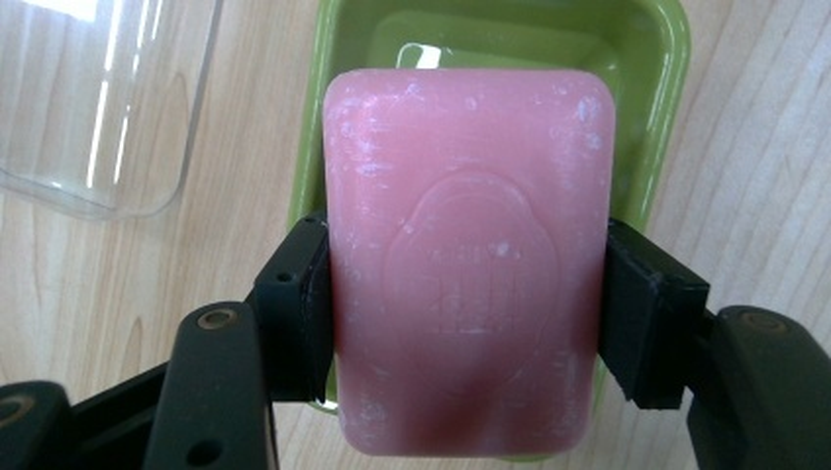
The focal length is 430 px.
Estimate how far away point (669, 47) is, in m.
0.099
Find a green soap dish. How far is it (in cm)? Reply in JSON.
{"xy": [618, 40], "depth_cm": 10.8}
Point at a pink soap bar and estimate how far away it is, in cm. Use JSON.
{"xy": [469, 151], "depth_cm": 6.5}
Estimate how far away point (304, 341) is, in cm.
6.6
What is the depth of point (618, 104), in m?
0.111
